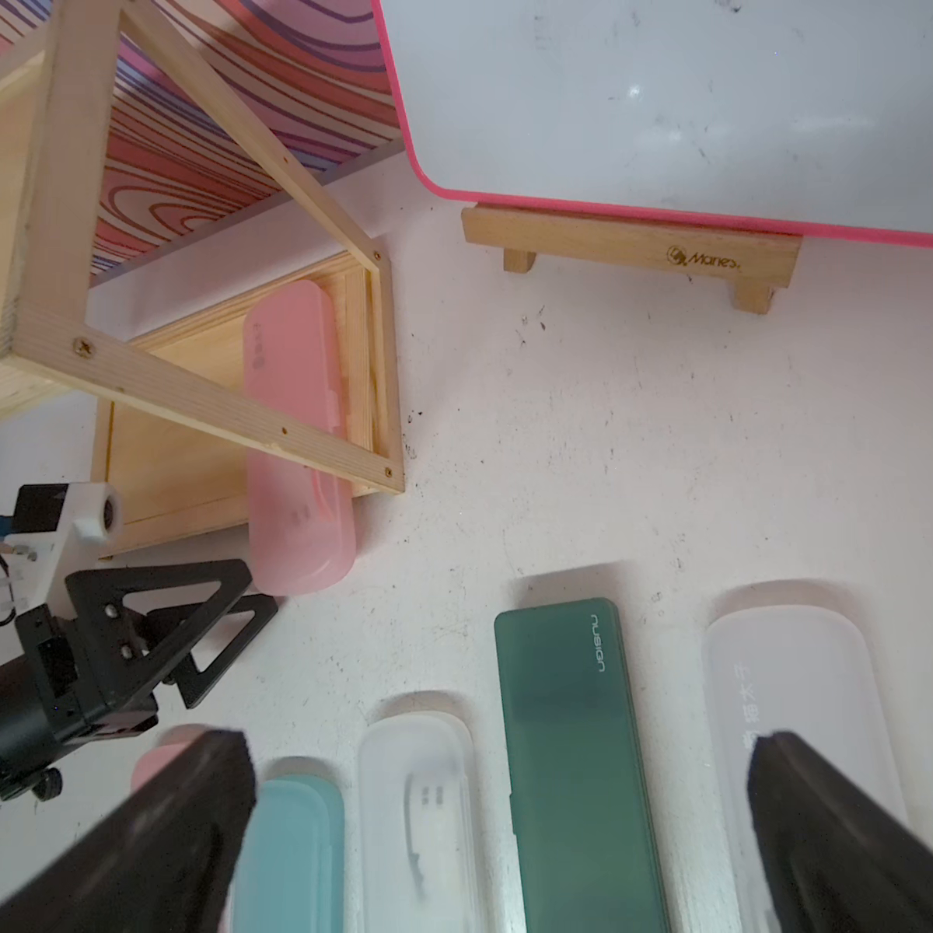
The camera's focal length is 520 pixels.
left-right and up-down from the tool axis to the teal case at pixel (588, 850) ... right by 3.9 centimeters and down by 18.8 centimeters
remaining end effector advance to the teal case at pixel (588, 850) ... 9.1 centimeters
